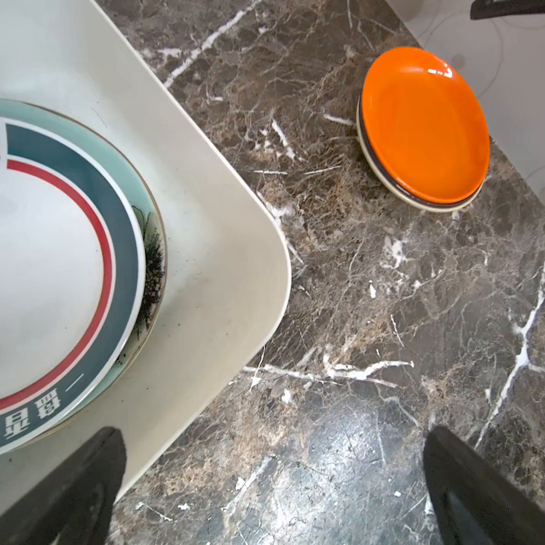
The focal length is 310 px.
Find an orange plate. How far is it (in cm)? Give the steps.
Location: (427, 131)
Opposite edges: (386, 52), (464, 198)
Size in the image = √((464 - 386)² + (198 - 52)²) = 166 px
Actual size ≈ 15.0 cm
Depth = focal length · actual size / size in the image = 310 · 15.0 / 166 = 28.0 cm
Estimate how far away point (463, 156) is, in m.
0.308
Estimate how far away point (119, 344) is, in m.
0.174
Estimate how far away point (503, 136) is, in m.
0.415
